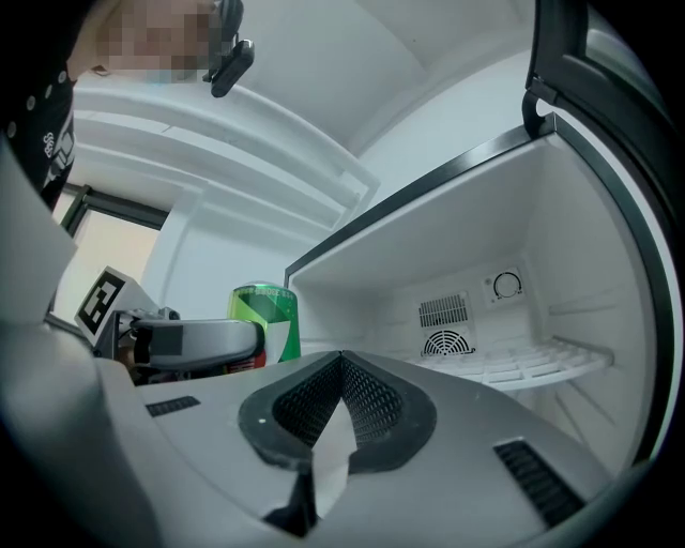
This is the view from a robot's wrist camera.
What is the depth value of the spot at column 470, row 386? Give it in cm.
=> The depth of the spot at column 470, row 386 is 5 cm.
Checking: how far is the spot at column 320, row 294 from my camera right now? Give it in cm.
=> Seen from the camera, the spot at column 320, row 294 lies at a depth of 31 cm.
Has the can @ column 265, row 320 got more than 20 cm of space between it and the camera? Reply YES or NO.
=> NO
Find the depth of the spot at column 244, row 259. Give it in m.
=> The camera is separated from the spot at column 244, row 259 by 0.80 m.
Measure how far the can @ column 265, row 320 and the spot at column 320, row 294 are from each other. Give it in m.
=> From the can @ column 265, row 320 to the spot at column 320, row 294 it is 0.20 m.
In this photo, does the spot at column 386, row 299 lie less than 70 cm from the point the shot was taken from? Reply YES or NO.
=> YES
